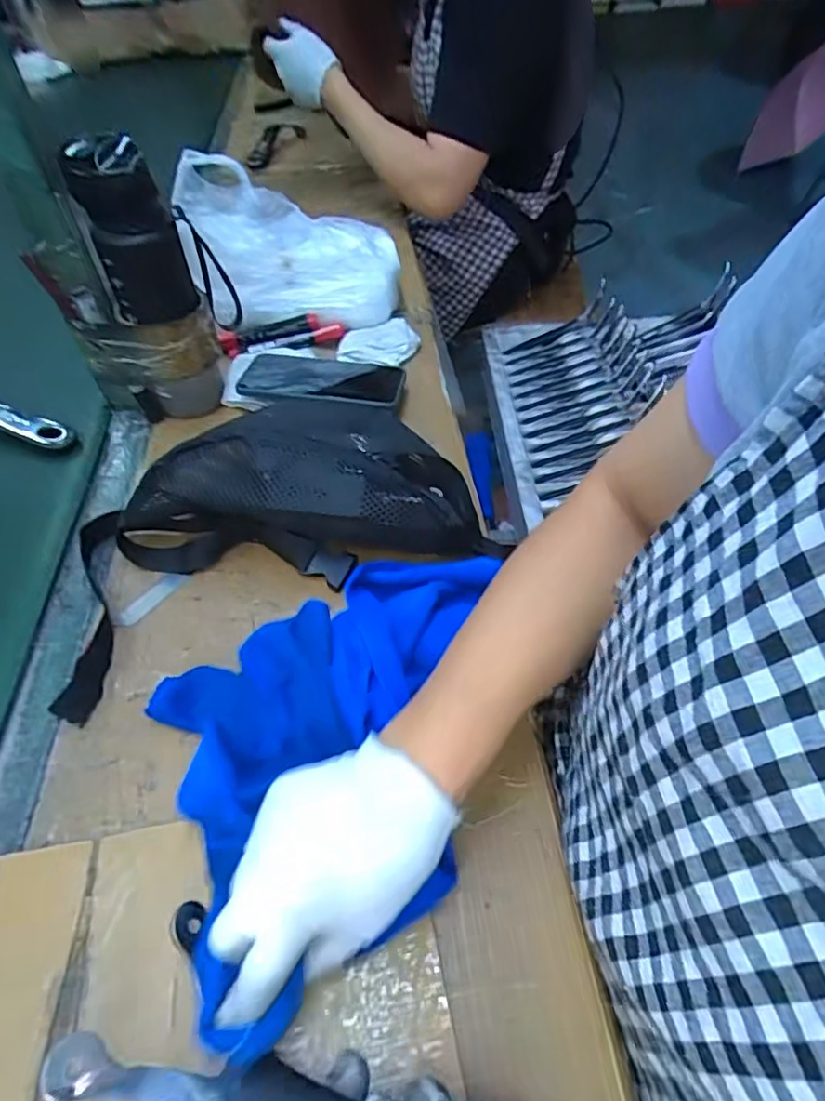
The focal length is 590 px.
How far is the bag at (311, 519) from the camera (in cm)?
46.7
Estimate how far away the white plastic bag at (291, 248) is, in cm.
65.6
